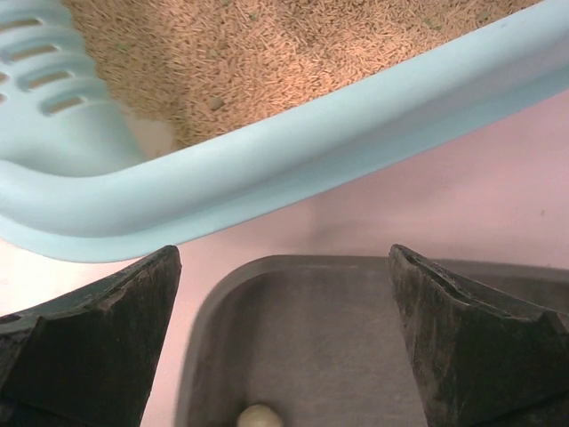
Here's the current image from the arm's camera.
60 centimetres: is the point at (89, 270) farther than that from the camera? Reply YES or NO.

NO.

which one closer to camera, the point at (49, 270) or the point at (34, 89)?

The closer one is the point at (34, 89).

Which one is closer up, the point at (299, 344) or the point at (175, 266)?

Pretty sure it's the point at (175, 266).

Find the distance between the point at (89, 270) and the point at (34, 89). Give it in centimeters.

Just about 14 centimetres.

